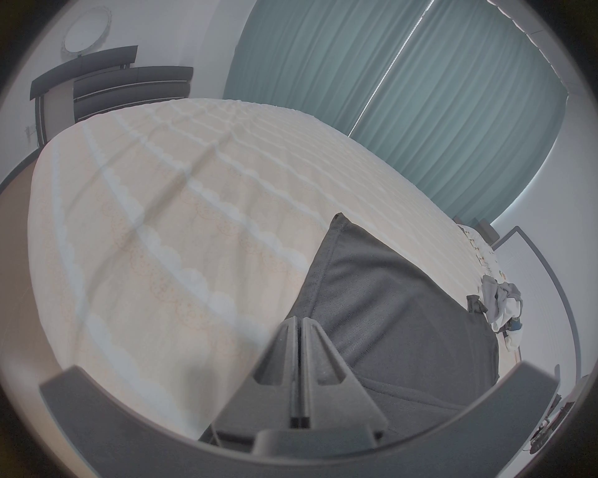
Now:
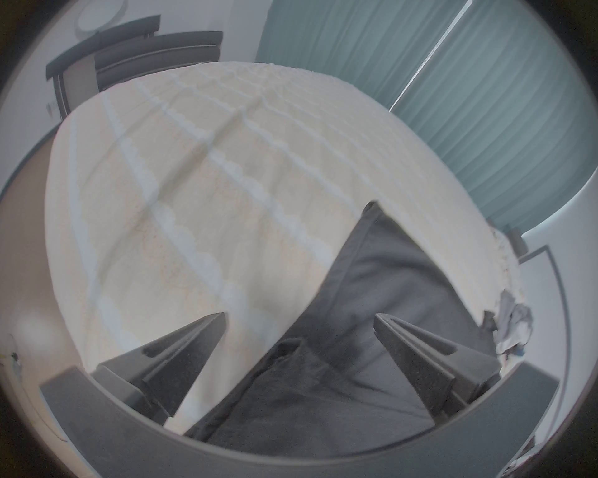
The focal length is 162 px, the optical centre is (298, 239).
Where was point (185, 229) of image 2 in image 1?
[170, 248]
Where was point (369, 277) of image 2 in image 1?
[345, 277]
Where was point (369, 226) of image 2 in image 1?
[338, 235]
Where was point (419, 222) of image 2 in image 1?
[384, 227]
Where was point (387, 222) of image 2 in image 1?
[354, 229]
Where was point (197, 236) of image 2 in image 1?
[183, 254]
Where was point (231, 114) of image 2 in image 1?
[205, 148]
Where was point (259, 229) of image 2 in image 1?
[239, 245]
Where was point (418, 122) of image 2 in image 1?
[378, 140]
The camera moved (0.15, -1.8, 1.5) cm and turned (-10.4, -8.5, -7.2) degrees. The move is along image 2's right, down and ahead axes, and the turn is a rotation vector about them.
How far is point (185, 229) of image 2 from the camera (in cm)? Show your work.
Match in image 1: (170, 248)
Lens distortion: too large to triangulate
Depth ≈ 10.8 cm
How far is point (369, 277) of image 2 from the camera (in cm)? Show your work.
Match in image 1: (345, 277)
Lens distortion: small
Without the rotation = (345, 277) rotated by (10.4, 8.5, 7.2) degrees = (367, 255)
Parallax in y = 255 - 277 = -22 px
Pixels from centre = 255 - 239 = 16 px
Depth = (focal length · move down - pixels from centre · move ahead) / parallax = (162 · (-1.8) - 16 · 1.5) / (-22) = (-291.6 - 24) / (-22) = -315.6 / (-22) = 14.3 cm
